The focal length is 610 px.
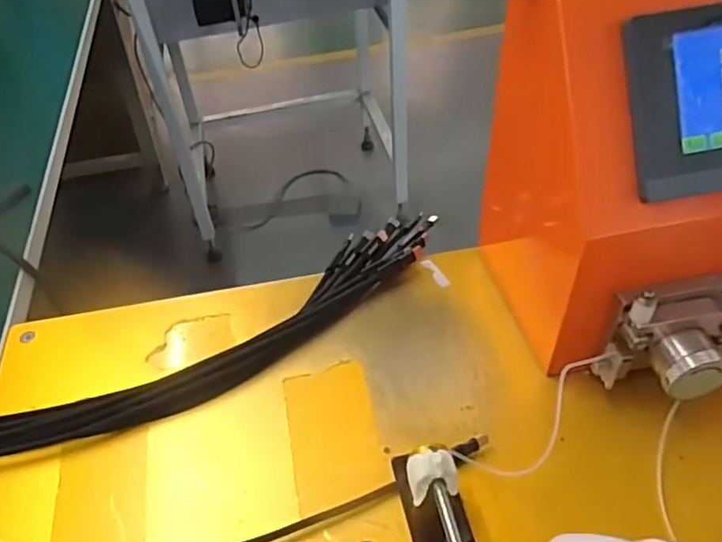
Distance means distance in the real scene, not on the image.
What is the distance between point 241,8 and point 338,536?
116.9 cm

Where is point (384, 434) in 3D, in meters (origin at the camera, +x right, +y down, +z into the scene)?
(0.012, 0.093, 0.352)

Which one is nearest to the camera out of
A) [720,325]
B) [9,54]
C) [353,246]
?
[720,325]

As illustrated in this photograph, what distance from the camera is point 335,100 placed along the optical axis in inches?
68.45

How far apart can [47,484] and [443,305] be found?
26.4cm

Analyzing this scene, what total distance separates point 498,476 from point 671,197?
0.539ft

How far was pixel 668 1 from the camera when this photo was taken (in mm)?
291

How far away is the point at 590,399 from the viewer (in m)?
0.36

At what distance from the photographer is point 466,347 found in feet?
1.29

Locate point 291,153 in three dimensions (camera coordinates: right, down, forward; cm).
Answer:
(-20.5, -33.8, 175.8)

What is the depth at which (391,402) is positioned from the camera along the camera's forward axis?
366 mm

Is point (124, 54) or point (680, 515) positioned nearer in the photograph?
point (680, 515)

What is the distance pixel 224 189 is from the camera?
173.9cm

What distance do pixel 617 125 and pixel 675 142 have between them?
2.8 cm

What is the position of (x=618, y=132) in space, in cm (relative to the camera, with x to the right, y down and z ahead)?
(12.0, -6.5, 29.8)

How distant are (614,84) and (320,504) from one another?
0.833 ft

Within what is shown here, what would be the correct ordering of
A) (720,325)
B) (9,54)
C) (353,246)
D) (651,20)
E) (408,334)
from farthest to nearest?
(9,54), (353,246), (408,334), (720,325), (651,20)

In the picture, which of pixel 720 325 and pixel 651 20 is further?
pixel 720 325

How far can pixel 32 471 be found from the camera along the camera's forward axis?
1.106 ft

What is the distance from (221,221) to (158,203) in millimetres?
178

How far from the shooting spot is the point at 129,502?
32.6 cm

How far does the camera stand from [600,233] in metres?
0.30
